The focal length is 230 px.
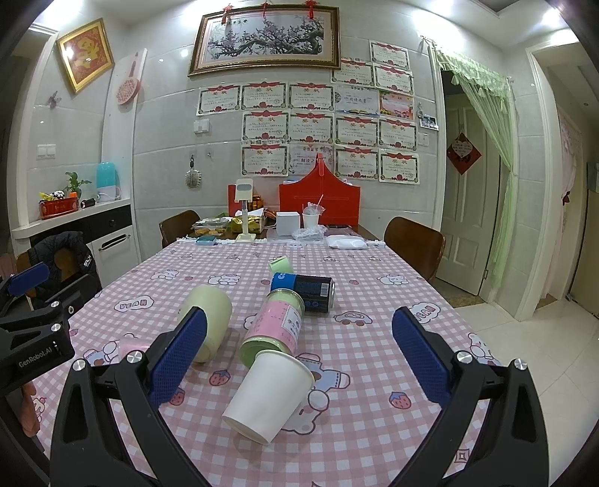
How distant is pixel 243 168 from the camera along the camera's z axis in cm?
128.9

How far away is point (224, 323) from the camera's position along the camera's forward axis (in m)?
0.313

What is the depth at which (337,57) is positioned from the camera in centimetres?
106.5

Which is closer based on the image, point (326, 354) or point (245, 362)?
point (245, 362)

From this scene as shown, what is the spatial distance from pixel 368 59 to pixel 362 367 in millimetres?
1609

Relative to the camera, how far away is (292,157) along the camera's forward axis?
127.4 cm

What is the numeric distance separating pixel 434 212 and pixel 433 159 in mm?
361

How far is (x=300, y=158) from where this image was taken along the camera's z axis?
1.277 metres

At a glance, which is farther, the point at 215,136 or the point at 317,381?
the point at 215,136

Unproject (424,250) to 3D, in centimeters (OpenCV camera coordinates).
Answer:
(47.0, 2.3, 77.6)

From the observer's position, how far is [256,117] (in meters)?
1.202

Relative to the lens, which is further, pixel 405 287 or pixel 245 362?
pixel 405 287

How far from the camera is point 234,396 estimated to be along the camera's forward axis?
0.182 metres

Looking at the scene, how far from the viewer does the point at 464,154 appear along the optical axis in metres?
1.706

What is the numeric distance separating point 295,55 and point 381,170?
0.910m

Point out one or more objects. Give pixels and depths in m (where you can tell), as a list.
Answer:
- pink-and-green jar (275, 326): 0.275 m
- white paper cup (268, 395): 0.180 m
- dark blue can (303, 290): 0.401 m
- small green cup (281, 265): 0.520 m
- red bag (340, 203): 1.149 m
- cream cup (210, 318)

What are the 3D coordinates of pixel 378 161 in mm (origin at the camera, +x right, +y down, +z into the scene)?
(479, -498, 1279)

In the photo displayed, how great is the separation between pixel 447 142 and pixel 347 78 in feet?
4.657
